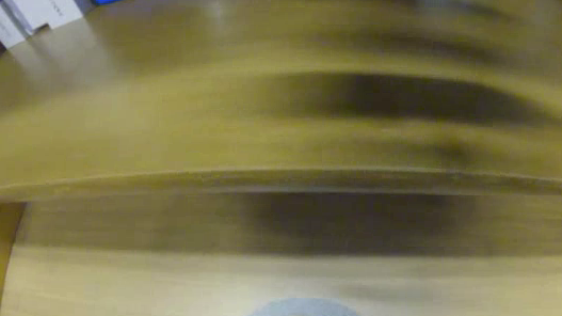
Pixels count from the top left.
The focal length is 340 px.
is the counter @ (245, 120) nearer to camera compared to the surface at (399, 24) yep
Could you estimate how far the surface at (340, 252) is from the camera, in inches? Approximately 7.5 inches.
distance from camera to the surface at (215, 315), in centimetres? That's 17.5 centimetres.
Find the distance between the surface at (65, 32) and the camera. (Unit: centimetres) About 20.4 centimetres from the camera.
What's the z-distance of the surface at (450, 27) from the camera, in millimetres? The depth is 140 millimetres.
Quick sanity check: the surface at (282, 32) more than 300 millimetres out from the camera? nope
